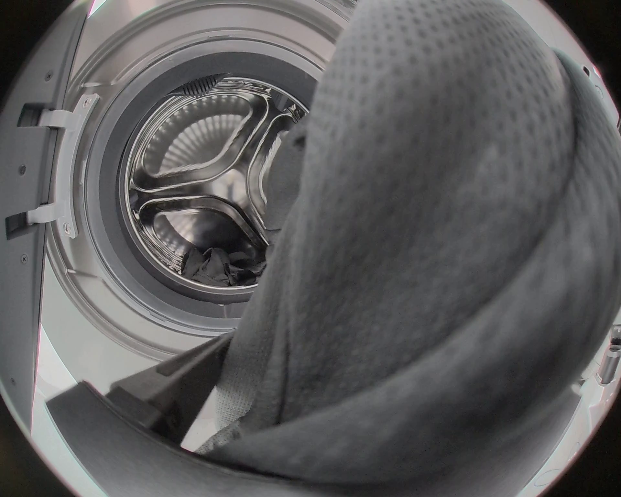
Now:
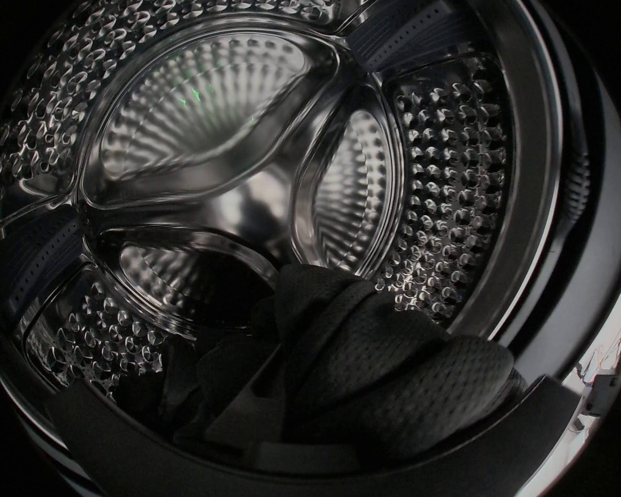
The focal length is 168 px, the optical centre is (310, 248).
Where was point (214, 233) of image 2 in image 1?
[213, 198]
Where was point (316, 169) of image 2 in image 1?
[261, 164]
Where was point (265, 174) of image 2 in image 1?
[235, 169]
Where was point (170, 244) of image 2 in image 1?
[188, 207]
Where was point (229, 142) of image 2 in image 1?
[216, 156]
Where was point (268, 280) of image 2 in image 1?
[239, 222]
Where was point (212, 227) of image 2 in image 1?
[212, 195]
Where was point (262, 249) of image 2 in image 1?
[235, 205]
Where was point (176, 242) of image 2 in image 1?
[191, 205]
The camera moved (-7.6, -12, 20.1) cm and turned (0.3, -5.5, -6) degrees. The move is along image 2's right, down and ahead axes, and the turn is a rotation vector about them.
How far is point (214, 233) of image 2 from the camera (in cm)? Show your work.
Match in image 1: (213, 198)
Lens distortion: too large to triangulate
Estimated depth ≈ 17.6 cm
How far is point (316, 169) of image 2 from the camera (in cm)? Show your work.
Match in image 1: (261, 164)
Lens distortion: too large to triangulate
Estimated depth ≈ 19.3 cm
